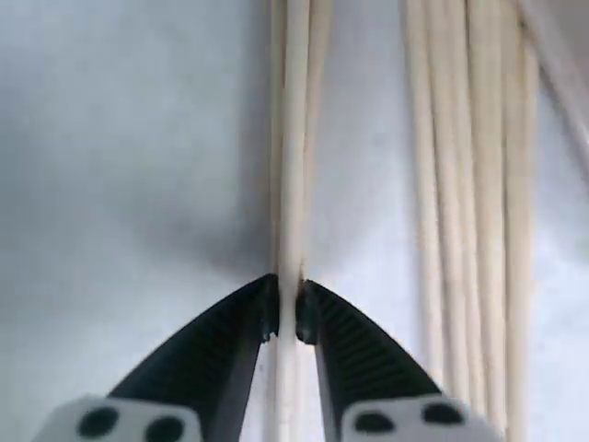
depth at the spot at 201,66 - 12.3 centimetres
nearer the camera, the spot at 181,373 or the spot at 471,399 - the spot at 181,373
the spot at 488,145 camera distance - 13.1 centimetres
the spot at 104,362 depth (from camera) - 13.8 centimetres
